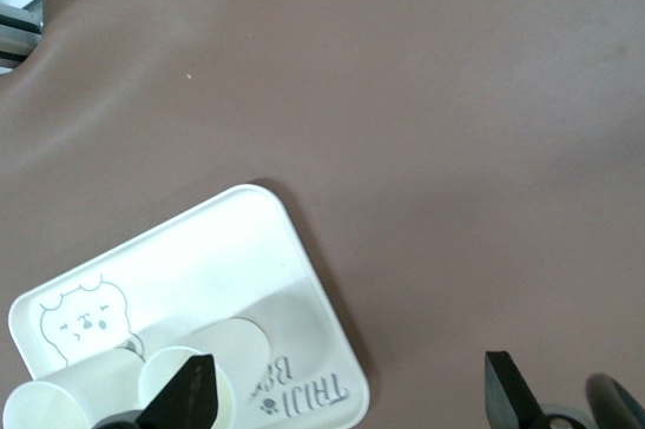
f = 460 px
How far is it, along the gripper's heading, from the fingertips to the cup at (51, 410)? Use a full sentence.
Depth-wise, along the approach, the cup at (51, 410) lies in front of the fingers by 17.1 cm.
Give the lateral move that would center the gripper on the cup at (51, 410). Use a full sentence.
The lateral offset of the cup at (51, 410) from the gripper fingertips is 24.0 cm to the left.
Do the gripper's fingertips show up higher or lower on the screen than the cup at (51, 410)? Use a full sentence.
In the image, the gripper's fingertips appear higher than the cup at (51, 410).
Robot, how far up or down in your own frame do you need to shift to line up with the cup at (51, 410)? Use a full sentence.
In the eye-in-hand camera, the up/down gap between the gripper's aim and the cup at (51, 410) is 12.7 cm down.
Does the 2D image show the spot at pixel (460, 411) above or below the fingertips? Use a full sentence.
The spot at pixel (460, 411) appears below the fingertips in the 2D image.
